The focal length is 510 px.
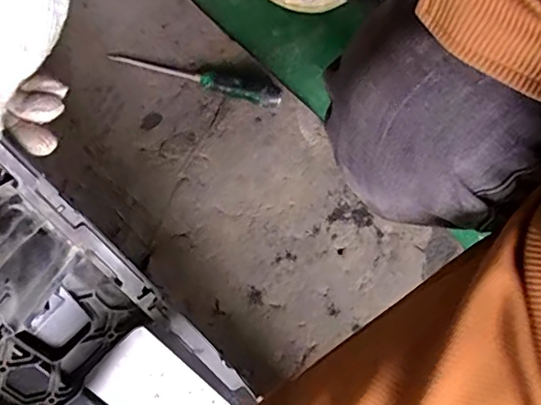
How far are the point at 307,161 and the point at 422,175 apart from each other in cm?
41.9

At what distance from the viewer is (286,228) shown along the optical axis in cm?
70.2

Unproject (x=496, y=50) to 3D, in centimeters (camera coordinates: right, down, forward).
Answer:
(11.3, -7.6, 25.9)

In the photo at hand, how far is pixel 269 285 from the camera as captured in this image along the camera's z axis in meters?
0.689

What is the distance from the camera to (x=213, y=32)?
76.5 centimetres

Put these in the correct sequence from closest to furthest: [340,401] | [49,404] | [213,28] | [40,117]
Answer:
[340,401] → [40,117] → [49,404] → [213,28]

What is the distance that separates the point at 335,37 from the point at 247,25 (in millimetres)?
133

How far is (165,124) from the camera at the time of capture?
2.404 feet

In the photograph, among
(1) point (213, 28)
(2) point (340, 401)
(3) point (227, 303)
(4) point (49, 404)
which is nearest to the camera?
(2) point (340, 401)

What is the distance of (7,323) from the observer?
366mm

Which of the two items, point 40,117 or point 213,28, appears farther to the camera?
point 213,28

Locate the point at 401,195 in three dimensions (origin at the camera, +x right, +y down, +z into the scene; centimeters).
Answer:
(8.1, -0.5, 32.1)

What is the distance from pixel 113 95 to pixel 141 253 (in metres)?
0.233

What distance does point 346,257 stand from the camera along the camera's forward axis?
0.695 metres

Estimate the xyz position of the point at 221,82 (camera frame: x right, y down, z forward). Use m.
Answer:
(-0.069, -0.168, 0.720)

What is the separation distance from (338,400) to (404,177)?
144 millimetres

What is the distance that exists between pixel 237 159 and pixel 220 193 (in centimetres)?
5.3

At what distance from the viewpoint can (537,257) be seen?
11.10 inches

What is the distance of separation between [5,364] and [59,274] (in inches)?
4.58

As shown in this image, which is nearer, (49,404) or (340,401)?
(340,401)

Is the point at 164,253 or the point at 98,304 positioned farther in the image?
the point at 164,253

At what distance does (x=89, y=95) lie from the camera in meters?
0.734

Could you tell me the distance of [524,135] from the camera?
0.294m
